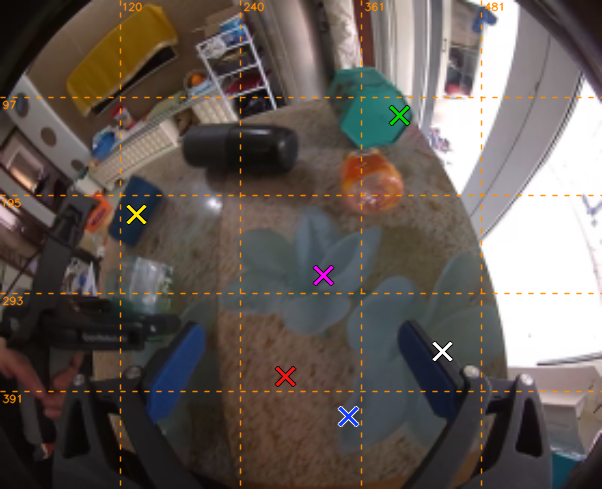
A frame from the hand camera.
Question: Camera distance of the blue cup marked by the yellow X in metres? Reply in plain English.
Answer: I'd say 0.318 meters.

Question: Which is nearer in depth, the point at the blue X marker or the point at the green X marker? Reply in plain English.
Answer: Looks like the point at the blue X marker.

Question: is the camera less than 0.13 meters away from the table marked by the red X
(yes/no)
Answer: No.

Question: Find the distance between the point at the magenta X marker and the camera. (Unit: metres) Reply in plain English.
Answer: Roughly 0.251 meters.

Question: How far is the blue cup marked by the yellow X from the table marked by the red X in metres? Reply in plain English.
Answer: 0.348 meters or so.

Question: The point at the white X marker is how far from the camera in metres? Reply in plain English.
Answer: It's 0.078 meters away.

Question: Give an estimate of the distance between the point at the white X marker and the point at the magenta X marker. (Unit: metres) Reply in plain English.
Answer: Best guess: 0.178 meters.

